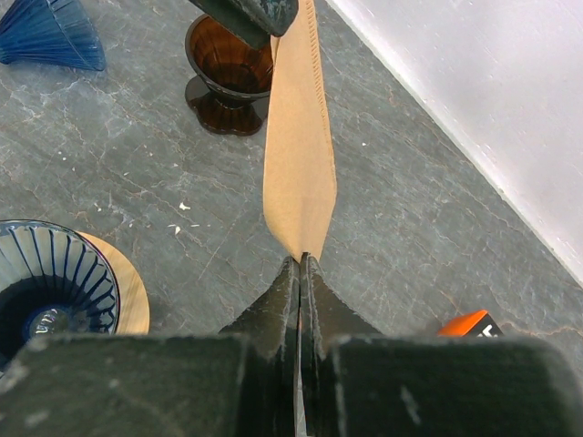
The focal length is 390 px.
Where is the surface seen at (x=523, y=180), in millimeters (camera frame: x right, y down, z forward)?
(316, -51, 523)

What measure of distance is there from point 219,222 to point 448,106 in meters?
0.364

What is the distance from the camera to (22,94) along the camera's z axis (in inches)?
15.27

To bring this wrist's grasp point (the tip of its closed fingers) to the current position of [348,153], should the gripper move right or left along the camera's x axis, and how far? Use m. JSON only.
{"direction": "right", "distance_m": 0.066}

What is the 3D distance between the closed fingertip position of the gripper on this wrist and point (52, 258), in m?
0.159

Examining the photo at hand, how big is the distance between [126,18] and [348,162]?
303 mm

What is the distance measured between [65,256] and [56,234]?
0.018 meters

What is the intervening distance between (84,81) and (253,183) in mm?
202

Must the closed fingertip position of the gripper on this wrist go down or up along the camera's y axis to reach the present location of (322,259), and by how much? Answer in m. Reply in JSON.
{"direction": "down", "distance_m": 0.027}

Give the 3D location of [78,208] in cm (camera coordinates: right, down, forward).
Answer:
(-19.4, -0.9, 36.6)

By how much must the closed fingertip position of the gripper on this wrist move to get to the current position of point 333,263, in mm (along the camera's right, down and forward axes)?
(42, 31, 271)

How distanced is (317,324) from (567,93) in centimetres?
49.1

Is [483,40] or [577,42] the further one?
[483,40]

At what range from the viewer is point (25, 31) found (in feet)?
1.198

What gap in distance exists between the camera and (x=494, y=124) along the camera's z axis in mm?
512

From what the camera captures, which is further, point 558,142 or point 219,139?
point 558,142

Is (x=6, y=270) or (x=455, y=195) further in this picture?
(x=455, y=195)

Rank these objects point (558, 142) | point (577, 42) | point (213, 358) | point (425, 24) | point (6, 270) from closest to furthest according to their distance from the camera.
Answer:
point (213, 358)
point (6, 270)
point (577, 42)
point (558, 142)
point (425, 24)

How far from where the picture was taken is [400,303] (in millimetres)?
428

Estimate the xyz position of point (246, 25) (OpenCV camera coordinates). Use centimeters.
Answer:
(-1.5, -6.4, 13.1)

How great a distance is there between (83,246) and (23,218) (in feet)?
0.627

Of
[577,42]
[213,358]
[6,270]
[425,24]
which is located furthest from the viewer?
[425,24]

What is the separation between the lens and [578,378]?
46.4cm

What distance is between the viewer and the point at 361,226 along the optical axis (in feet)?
1.469

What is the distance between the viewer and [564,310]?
1.620ft

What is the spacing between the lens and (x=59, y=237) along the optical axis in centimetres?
21.3

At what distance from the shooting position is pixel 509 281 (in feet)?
1.586
